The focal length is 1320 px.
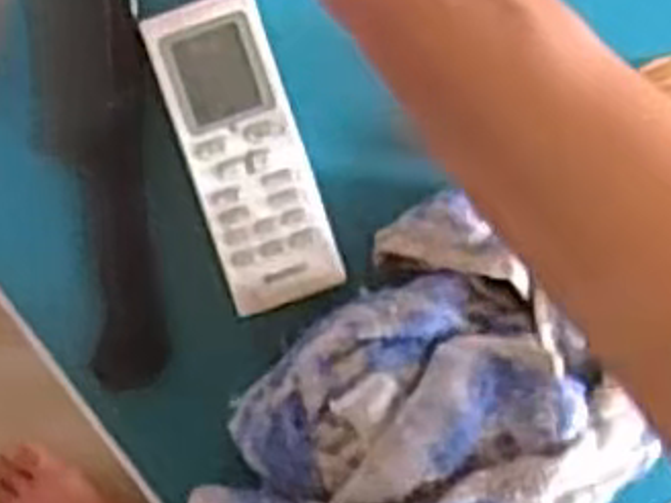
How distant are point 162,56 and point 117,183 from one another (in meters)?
0.057

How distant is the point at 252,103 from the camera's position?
515 millimetres

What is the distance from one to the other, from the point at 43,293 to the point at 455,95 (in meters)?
0.246

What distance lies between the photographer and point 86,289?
53.4 cm

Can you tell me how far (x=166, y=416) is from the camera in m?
0.542

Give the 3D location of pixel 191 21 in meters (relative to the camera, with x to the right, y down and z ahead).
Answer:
(-0.055, -0.088, 0.506)

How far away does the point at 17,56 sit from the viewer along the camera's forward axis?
0.519 m

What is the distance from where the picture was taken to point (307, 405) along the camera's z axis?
0.507 metres

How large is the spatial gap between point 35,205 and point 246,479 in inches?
5.55

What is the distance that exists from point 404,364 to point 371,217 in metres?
0.068

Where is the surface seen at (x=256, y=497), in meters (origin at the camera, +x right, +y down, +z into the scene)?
(-0.031, 0.097, 0.524)

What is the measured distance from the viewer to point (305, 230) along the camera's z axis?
52.1cm

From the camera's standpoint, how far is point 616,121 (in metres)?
0.331

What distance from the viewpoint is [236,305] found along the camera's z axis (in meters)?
0.525

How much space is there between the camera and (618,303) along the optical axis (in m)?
0.345

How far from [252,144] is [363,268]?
6.7 cm

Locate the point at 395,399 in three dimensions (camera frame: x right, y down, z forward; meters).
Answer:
(0.021, 0.055, 0.498)

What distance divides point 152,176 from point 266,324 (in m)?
0.075
